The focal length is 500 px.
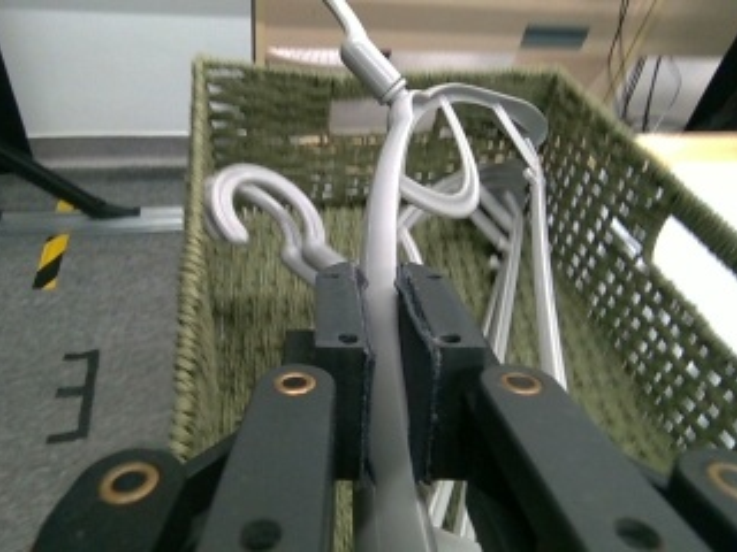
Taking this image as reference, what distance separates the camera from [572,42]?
5.148 feet

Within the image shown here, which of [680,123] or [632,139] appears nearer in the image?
[632,139]

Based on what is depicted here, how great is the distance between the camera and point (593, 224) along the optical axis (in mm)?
347

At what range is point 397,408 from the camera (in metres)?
0.09

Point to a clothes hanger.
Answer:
[390, 196]

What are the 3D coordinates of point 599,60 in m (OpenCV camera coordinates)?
(0.736, -0.690, 1.656)

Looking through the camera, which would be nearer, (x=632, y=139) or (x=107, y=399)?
(x=632, y=139)

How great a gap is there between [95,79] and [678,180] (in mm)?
1354

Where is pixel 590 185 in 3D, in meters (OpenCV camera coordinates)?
(0.147, -0.060, 0.344)

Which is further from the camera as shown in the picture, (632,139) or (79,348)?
(79,348)

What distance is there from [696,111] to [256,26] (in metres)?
1.31

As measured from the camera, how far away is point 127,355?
38.62 inches

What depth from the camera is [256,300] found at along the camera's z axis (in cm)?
32.4

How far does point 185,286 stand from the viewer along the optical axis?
17.5 cm

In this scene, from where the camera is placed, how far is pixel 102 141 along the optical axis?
1.33 meters

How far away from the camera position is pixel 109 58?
3.930 feet

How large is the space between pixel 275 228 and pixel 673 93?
2.04m

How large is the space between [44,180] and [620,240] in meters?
1.23
